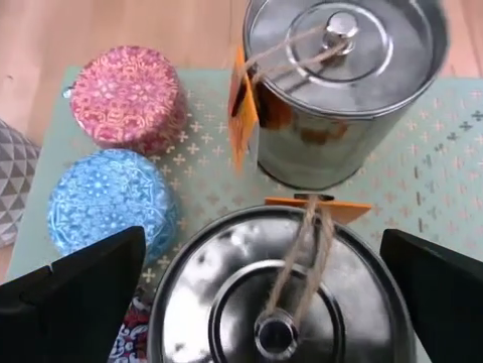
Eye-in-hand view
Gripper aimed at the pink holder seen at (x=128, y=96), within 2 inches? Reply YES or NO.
NO.
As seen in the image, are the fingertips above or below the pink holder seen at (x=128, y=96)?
Below.
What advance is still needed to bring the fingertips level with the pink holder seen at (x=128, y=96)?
9.0 centimetres.
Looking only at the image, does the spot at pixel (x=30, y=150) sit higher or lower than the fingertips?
Higher.
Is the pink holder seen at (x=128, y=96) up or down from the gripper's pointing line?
Up.
